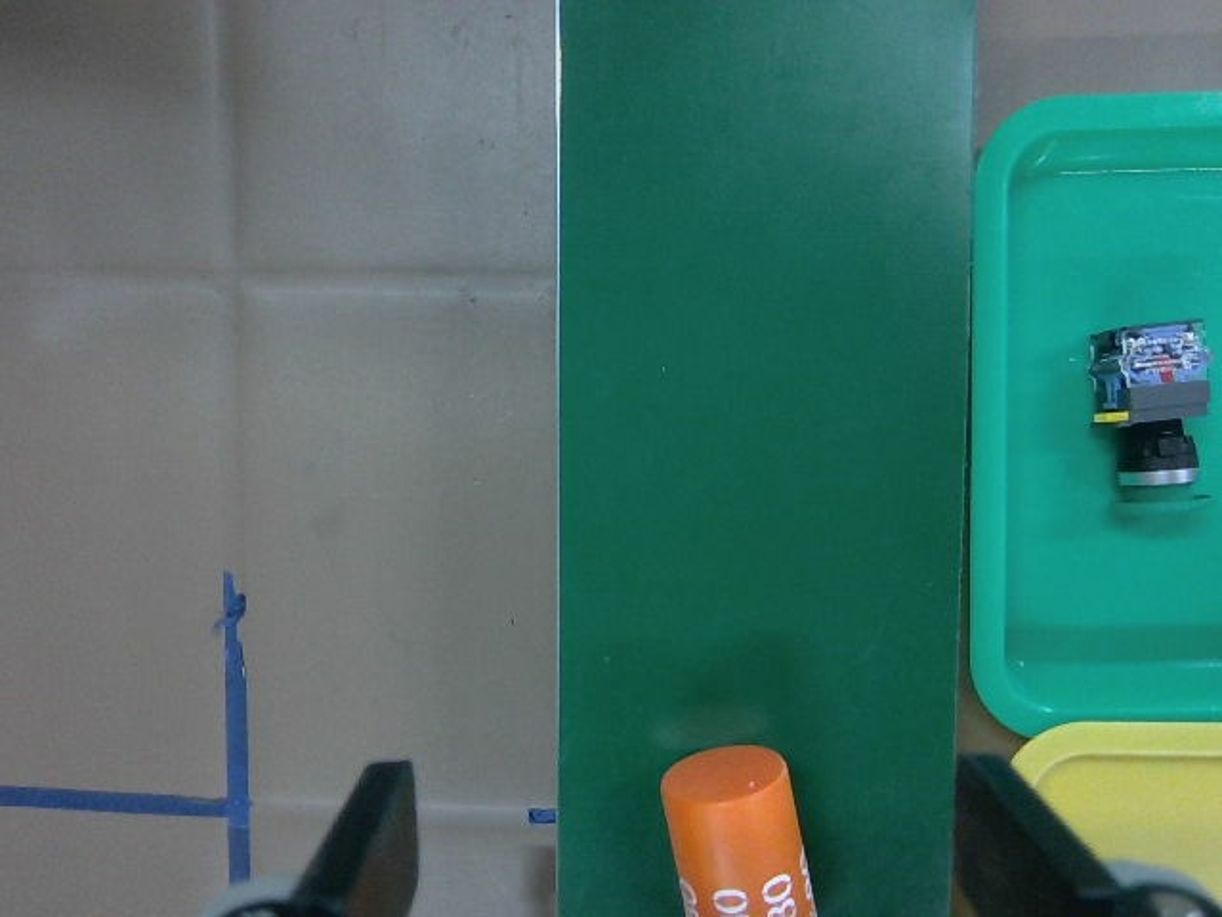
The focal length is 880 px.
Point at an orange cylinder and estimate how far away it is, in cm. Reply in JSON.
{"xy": [728, 797], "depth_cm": 28.9}
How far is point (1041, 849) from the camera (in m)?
0.116
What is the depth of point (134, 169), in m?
0.397
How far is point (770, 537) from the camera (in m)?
0.323
